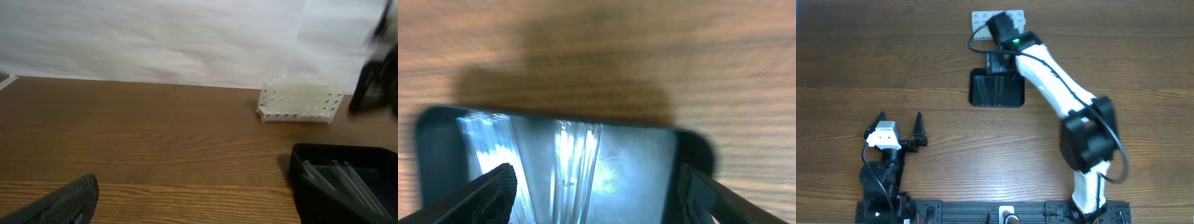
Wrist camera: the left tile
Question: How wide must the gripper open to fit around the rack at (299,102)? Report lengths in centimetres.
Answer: 10cm.

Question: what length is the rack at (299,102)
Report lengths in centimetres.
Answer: 18cm.

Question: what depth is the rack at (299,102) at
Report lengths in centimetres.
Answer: 46cm.

